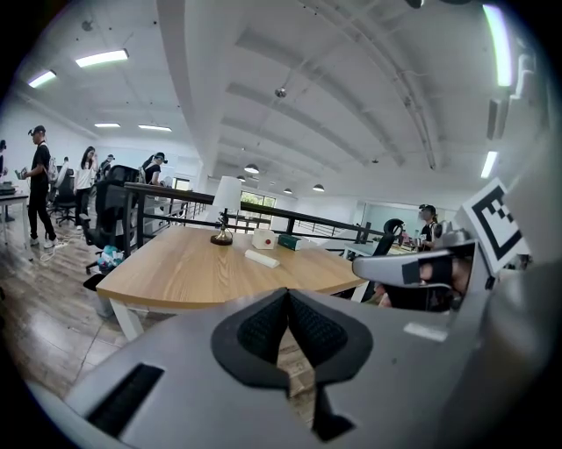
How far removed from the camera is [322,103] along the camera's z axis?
240.3cm

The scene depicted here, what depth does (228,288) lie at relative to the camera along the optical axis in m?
0.360

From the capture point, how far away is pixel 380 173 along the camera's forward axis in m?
4.478

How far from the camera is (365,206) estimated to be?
5928mm

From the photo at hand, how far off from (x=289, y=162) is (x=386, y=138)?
3744 millimetres

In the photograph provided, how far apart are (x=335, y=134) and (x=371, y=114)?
1299 millimetres

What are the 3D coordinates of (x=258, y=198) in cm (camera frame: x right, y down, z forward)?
(-119.0, -127.8, 646.7)

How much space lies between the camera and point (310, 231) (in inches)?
251.39

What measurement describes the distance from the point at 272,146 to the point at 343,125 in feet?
8.563

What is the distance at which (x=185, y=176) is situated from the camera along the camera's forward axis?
14.708 feet

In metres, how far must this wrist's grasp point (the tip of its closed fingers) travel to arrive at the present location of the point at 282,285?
0.373

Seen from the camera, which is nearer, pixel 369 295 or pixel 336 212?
pixel 369 295

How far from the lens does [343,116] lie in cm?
260.2

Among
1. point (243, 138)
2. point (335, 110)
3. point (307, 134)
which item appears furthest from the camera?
point (243, 138)

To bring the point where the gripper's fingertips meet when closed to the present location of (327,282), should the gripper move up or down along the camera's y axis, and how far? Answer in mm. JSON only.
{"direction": "down", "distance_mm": 196}

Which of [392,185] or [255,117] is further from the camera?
[392,185]

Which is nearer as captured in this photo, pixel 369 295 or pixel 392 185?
pixel 369 295

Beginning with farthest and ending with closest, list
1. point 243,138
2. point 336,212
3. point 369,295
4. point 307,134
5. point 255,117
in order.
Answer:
point 336,212 > point 243,138 > point 307,134 > point 255,117 > point 369,295

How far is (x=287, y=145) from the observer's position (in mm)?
4332

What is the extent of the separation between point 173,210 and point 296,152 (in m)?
4.476

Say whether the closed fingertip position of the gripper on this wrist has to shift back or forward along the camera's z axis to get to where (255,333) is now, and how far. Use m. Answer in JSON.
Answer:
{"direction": "back", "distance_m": 0.042}

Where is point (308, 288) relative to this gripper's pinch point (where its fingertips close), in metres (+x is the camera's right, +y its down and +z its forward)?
(0.088, 0.183, 0.347)

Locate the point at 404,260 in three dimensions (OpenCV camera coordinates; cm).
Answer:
(11.5, 3.4, 9.7)

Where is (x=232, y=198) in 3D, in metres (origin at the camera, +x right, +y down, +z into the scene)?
(-0.274, -0.140, 0.691)

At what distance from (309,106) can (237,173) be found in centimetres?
452.8

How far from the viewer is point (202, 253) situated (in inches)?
21.22

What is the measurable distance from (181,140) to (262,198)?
430.8 cm
